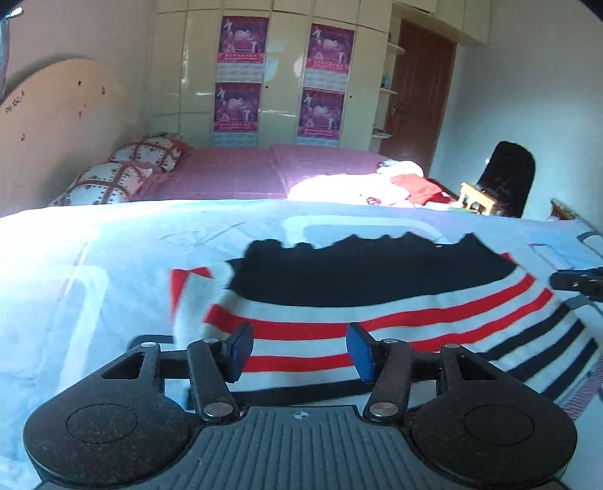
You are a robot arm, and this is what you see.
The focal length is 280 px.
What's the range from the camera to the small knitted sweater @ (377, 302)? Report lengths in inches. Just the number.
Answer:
10.2
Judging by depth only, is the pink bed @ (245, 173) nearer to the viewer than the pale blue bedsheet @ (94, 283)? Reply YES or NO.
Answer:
NO
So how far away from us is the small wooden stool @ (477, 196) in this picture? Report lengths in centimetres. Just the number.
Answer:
227.2
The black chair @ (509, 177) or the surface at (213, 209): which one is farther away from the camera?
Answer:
black chair @ (509, 177)
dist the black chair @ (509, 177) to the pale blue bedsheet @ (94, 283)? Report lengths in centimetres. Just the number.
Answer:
302.2
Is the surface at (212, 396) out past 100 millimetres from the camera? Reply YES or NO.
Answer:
NO
